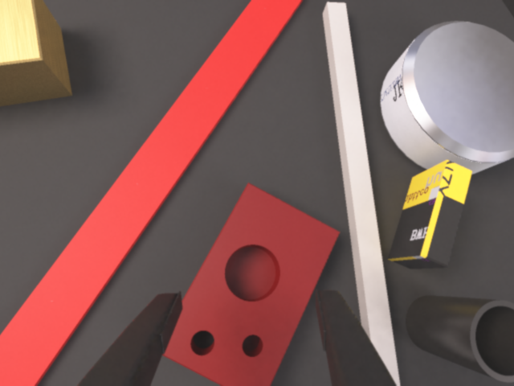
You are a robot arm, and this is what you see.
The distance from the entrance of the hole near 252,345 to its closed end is 1.5 centimeters.
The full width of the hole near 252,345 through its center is 0.9 centimeters.
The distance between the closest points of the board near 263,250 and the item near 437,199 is 3.4 centimeters.
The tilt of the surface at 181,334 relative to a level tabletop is 0 degrees.
